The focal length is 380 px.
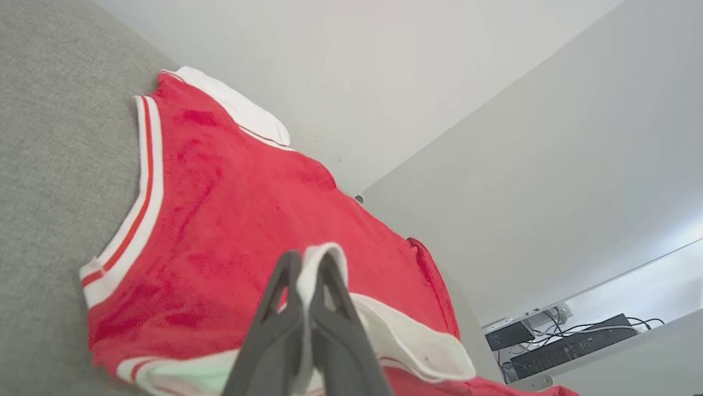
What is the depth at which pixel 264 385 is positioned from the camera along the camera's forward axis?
63 millimetres

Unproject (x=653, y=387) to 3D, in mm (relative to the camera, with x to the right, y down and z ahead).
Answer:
(846, 531, 1121)

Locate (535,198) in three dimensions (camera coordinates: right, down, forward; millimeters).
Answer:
(406, -2, 888)

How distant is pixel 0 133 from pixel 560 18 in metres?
0.679

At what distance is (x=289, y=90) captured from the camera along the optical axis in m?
0.622

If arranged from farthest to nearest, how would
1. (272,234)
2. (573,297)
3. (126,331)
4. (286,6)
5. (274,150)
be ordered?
(573,297) > (286,6) > (274,150) > (272,234) > (126,331)

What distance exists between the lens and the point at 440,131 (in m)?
0.720

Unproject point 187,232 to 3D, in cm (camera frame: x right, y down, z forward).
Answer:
(-10.0, 2.0, 22.3)

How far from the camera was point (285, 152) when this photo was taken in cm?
40.6

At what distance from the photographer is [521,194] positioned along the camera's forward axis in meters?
0.875

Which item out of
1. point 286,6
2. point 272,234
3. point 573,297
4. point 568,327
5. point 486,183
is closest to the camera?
point 272,234

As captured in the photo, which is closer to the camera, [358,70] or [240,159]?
[240,159]

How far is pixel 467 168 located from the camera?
798 mm

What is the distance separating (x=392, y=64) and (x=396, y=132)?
0.140 meters

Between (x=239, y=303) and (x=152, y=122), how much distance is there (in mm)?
139

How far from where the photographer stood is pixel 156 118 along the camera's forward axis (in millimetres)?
255

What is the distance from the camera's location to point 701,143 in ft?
2.677

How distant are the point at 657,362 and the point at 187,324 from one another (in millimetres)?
1406

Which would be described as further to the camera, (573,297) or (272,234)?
(573,297)

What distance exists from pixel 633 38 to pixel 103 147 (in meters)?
0.754

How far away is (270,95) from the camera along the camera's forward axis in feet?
2.044

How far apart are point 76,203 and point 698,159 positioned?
3.616ft

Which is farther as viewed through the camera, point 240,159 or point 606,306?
point 606,306
